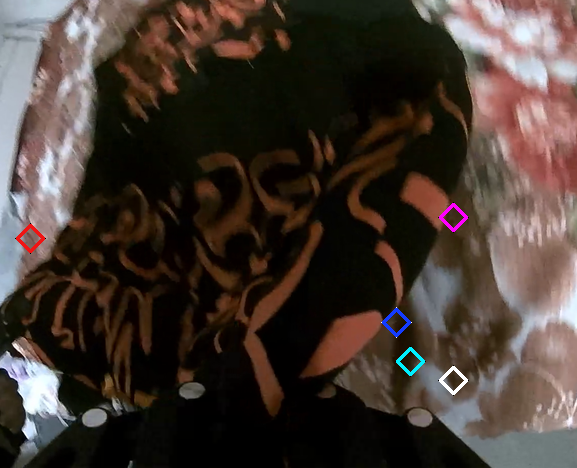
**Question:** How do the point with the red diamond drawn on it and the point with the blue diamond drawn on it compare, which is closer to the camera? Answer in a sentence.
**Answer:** For the point with the red diamond drawn on it versus the point with the blue diamond drawn on it, closer to the camera is the point with the blue diamond drawn on it.

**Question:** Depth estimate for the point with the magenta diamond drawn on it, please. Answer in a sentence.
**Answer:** The camera is separated from the point with the magenta diamond drawn on it by 250 mm.

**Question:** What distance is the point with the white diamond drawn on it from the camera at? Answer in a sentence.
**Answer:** Along the camera's viewing axis, the point with the white diamond drawn on it is 234 mm out.

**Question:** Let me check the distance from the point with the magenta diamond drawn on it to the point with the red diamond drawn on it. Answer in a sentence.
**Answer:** Straight-line distance, the point with the magenta diamond drawn on it to the point with the red diamond drawn on it: 944 mm.

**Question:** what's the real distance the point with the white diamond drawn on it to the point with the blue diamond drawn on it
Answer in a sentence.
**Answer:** The straight-line distance between the point with the white diamond drawn on it and the point with the blue diamond drawn on it is 81 mm.

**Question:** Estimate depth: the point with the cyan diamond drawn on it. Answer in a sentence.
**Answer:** The point with the cyan diamond drawn on it sits 253 mm from the camera.

